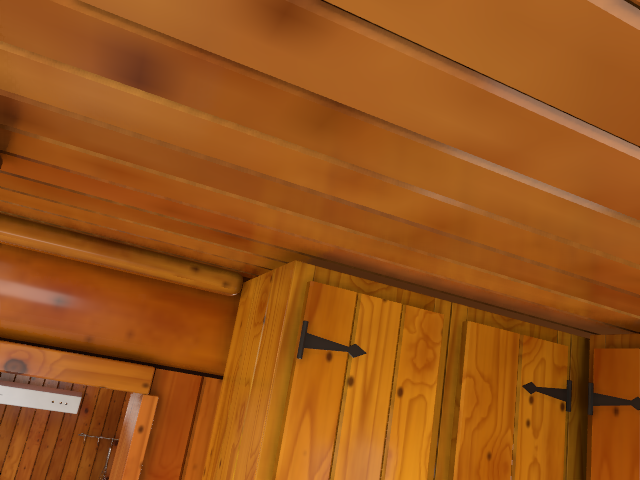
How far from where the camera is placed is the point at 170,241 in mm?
933

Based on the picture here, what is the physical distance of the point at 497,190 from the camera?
0.494 metres

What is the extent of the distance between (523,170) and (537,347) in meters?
0.610

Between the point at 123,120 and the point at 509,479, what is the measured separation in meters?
0.814

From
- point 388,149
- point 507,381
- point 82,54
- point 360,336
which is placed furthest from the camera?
point 507,381

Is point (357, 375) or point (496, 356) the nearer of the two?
point (357, 375)

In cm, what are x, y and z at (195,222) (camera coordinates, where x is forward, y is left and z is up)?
(78.4, 18.7, 2.6)

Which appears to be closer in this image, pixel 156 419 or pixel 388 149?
pixel 388 149

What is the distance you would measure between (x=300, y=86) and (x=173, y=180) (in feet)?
0.957

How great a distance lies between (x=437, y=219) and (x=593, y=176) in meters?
0.189

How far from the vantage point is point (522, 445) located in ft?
2.949

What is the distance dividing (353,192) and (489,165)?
155 mm

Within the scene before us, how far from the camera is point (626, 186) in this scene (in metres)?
0.443

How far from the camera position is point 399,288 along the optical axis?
0.884 meters

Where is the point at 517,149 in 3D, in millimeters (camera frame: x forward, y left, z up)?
(414, -156, 72)

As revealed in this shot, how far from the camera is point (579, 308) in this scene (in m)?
0.894

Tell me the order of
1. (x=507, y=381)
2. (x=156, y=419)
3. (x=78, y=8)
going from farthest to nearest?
(x=156, y=419)
(x=507, y=381)
(x=78, y=8)

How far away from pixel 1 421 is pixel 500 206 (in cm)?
437.0

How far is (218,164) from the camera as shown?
54.9cm

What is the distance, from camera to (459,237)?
0.653 meters

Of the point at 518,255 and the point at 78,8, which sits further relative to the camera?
the point at 518,255

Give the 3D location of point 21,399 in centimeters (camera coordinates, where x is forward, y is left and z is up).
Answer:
(351.3, 200.5, -107.1)

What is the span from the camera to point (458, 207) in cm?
55.1
